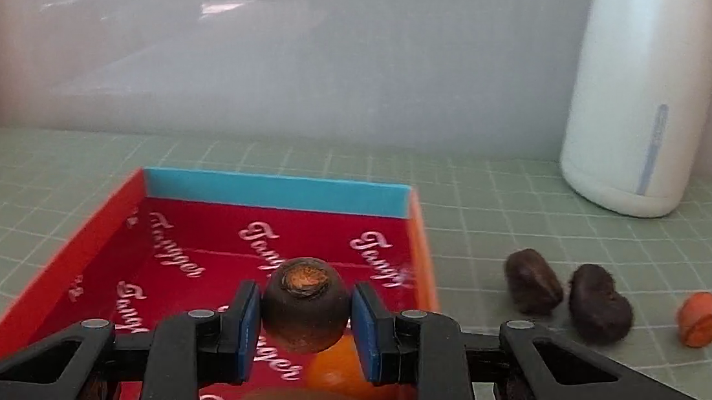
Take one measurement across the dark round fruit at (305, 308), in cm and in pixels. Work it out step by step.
Physical size ≈ 2.8 cm
Edge pixels: (305, 258), (305, 353)
Size in the image = 353 - 258 = 95 px
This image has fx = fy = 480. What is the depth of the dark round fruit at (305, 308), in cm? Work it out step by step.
Distance = focal length × physical size / size in the image = 480 × 2.8 / 95 = 14.1 cm
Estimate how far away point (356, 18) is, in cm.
44.8
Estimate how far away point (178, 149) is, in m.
0.450
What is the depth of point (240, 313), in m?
0.114
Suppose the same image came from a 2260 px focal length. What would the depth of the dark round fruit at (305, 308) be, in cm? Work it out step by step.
Distance = focal length × physical size / size in the image = 2260 × 2.8 / 95 = 66.6 cm
